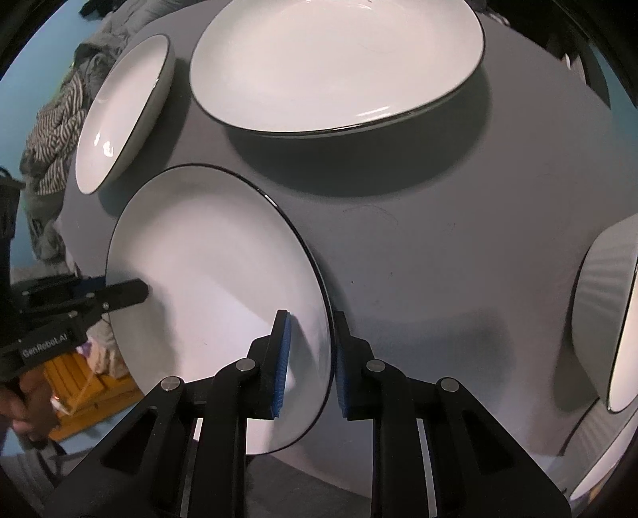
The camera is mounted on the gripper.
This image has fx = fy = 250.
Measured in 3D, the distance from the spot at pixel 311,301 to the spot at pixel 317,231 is 4.0 cm.
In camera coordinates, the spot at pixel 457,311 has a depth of 10.9 cm.
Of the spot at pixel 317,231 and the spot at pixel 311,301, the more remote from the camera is the spot at pixel 317,231.
